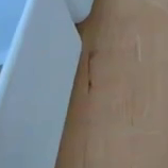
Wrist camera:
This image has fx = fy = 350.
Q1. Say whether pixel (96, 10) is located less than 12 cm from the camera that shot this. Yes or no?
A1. no

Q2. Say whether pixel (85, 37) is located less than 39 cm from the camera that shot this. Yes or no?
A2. yes

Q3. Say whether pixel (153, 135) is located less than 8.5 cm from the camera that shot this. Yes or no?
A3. no

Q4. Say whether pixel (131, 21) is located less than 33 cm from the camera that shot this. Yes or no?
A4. yes

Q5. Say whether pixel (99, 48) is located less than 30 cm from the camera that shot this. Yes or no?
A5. yes

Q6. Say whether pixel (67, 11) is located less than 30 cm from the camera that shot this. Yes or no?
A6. yes

